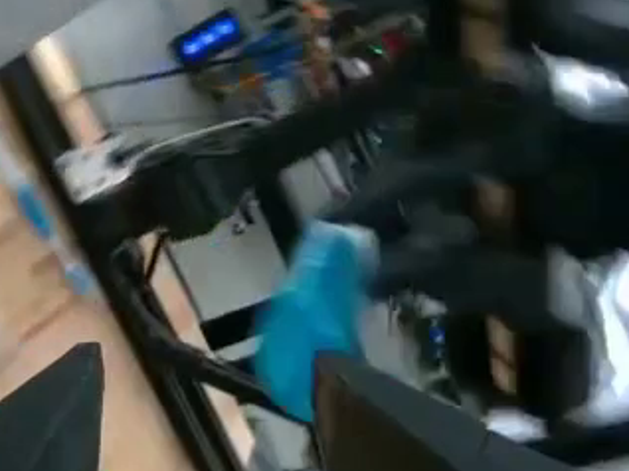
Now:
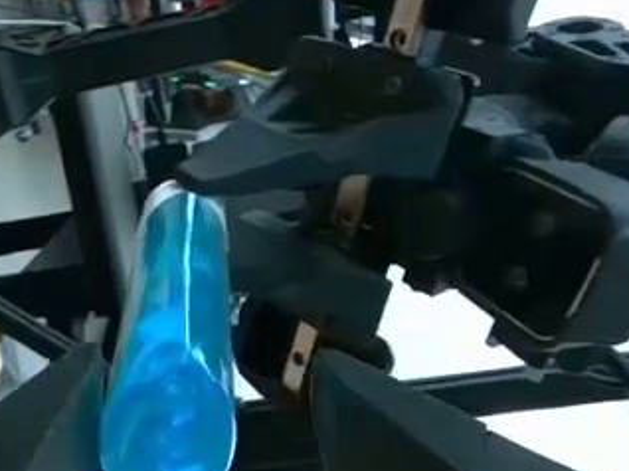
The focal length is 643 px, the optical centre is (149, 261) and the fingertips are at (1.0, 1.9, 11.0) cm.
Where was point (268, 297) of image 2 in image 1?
[457, 307]
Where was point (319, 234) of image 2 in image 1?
[488, 242]
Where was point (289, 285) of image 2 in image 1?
[461, 290]
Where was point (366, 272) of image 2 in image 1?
[528, 260]
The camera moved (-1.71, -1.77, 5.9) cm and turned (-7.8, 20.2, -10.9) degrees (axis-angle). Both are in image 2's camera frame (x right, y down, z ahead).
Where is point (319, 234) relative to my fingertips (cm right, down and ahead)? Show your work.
In image 1: (488, 242)
Lens distortion: small
With the camera's turn undone = (488, 242) rotated by (7.8, -20.2, 10.9) degrees = (243, 198)
Disparity in x = 243 − 319 = -76 px
Pixels from centre = 243 − 149 = 94 px
Depth = (focal length × move right − pixels from centre × move ahead) ÷ disparity = (643 × (-1.71) − 94 × 5.9) ÷ (-76) = (-1099.53 − 554.6) ÷ (-76) = -1654.13 ÷ (-76) = 21.8 cm
Right of the camera = (x − centre x) × depth ÷ focal length = (319 − 149) × 21.8 ÷ 643 = 5.8 cm
Down from the camera = (y − centre y) × depth ÷ focal length = (234 − 261) × 21.8 ÷ 643 = -0.9 cm
From the fingertips = (right, down, depth) − fingertips = (5.8, -0.9, 21.8) − (1.0, 1.9, 11.0) = (4.8, -2.8, 10.8) cm
Between the fingers? no
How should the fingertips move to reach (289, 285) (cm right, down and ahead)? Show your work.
In image 1: (461, 290)
Lens distortion: small
With the camera's turn undone = (461, 290) rotated by (7.8, -20.2, 10.9) degrees = (212, 236)
Disparity in x = 212 − 289 = -77 px
Pixels from centre = 212 − 149 = 63 px
Depth = (focal length × move right − pixels from centre × move ahead) ÷ disparity = (643 × (-1.71) − 63 × 5.9) ÷ (-77) = (-1099.53 − 371.7) ÷ (-77) = -1471.23 ÷ (-77) = 19.1 cm
Right of the camera = (x − centre x) × depth ÷ focal length = (289 − 149) × 19.1 ÷ 643 = 4.2 cm
Down from the camera = (y − centre y) × depth ÷ focal length = (285 − 261) × 19.1 ÷ 643 = 0.7 cm
From the fingertips = (right, down, depth) − fingertips = (4.2, 0.7, 19.1) − (1.0, 1.9, 11.0) = (3.2, -1.2, 8.1) cm
Between the fingers? no
